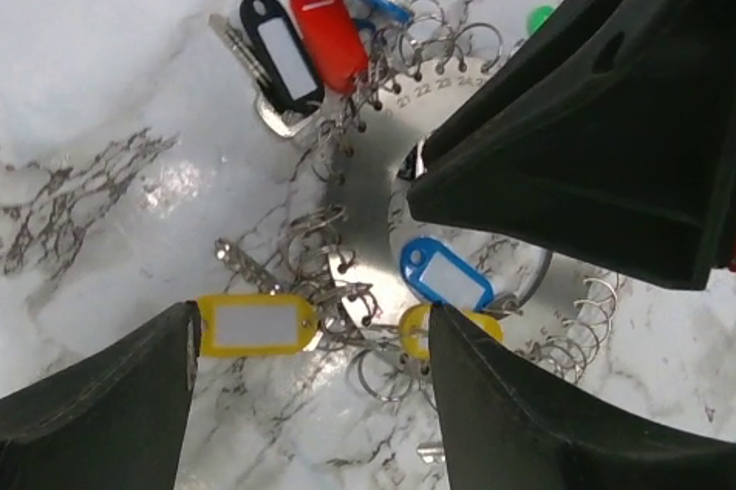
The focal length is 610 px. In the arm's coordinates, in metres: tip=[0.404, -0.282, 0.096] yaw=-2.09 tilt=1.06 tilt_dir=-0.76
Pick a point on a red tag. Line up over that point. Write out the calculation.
Red tag: pixel (331, 40)
Going straight down, the gripper lands at: (238, 318)
Gap right in the picture ≈ 0.033 m
Gap up in the picture ≈ 0.108 m
Picture right, in the arm's axes = (cos(yaw), sin(yaw)) = (cos(-2.09), sin(-2.09)) = (-0.496, -0.868)
Picture up, in the arm's axes = (-sin(yaw), cos(yaw)) = (0.868, -0.496)
Move = gap right × picture right + gap up × picture up = 0.033 × (-0.496, -0.868) + 0.108 × (0.868, -0.496) = (0.077, -0.082) m
Goal = tip + move = (0.404, -0.282) + (0.077, -0.082) = (0.481, -0.364) m
Length of the move = √(0.077² + (-0.082)²) = 0.112 m
Lined up to begin with (within 0.02 m)? 0.112 ≥ 0.02, so no
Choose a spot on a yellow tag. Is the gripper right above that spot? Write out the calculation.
Yellow tag: pixel (257, 325)
Going straight down, the gripper lands at: (238, 318)
Gap right in the picture ≈ 0.007 m
Gap up in the picture ≈ -0.003 m
Picture right, in the arm's axes = (cos(yaw), sin(yaw)) = (cos(-2.09), sin(-2.09)) = (-0.496, -0.868)
Picture up, in the arm's axes = (-sin(yaw), cos(yaw)) = (0.868, -0.496)
Move = gap right × picture right + gap up × picture up = 0.007 × (-0.496, -0.868) + (-0.003) × (0.868, -0.496) = (-0.006, -0.005) m
Goal = tip + move = (0.404, -0.282) + (-0.006, -0.005) = (0.398, -0.287) m
Length of the move = √((-0.006)² + (-0.005)²) = 0.008 m
Lined up (within 0.02 m)? 0.008 < 0.02, so yes
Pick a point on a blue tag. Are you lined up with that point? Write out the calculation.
Blue tag: pixel (432, 268)
Going straight down, the gripper lands at: (238, 318)
Gap right in the picture ≈ 0.081 m
Gap up in the picture ≈ 0.021 m
Picture right, in the arm's axes = (cos(yaw), sin(yaw)) = (cos(-2.09), sin(-2.09)) = (-0.496, -0.868)
Picture up, in the arm's axes = (-sin(yaw), cos(yaw)) = (0.868, -0.496)
Move = gap right × picture right + gap up × picture up = 0.081 × (-0.496, -0.868) + 0.021 × (0.868, -0.496) = (-0.022, -0.081) m
Goal = tip + move = (0.404, -0.282) + (-0.022, -0.081) = (0.382, -0.363) m
Length of the move = √((-0.022)² + (-0.081)²) = 0.084 m
Lined up (within 0.02 m)? 0.084 ≥ 0.02, so no
